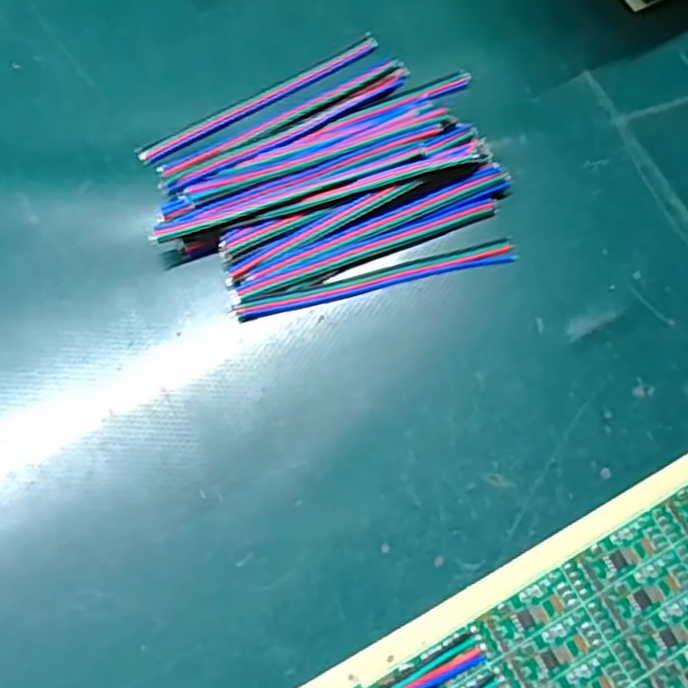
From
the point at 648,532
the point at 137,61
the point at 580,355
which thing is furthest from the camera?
the point at 137,61

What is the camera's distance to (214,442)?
0.747 feet

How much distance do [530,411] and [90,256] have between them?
0.155 m

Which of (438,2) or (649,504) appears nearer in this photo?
(649,504)

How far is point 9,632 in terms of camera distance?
8.21 inches

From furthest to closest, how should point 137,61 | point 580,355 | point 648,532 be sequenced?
point 137,61 → point 580,355 → point 648,532

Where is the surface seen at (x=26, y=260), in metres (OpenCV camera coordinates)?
(-0.106, -0.028, 0.244)

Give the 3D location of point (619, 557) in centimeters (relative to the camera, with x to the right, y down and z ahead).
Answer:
(8.0, 6.2, 21.2)

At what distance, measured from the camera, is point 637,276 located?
0.256 meters

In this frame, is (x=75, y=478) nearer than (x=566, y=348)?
Yes

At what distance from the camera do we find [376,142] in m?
0.251

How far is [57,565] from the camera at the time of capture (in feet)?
0.704

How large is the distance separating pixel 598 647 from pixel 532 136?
0.568 ft

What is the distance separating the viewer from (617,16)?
29.1 centimetres

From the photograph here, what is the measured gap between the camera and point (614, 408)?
0.789 feet

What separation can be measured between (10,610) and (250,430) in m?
0.085

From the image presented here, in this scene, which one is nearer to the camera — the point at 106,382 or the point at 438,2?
the point at 106,382

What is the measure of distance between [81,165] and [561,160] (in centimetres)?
17.1

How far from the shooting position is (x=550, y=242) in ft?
0.840

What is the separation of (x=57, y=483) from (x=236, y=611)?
6.6 centimetres

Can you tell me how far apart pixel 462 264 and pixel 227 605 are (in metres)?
0.134

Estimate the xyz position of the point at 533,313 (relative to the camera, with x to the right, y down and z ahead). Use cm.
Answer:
(6.5, -1.0, 24.9)

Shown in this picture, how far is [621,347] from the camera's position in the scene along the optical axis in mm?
247
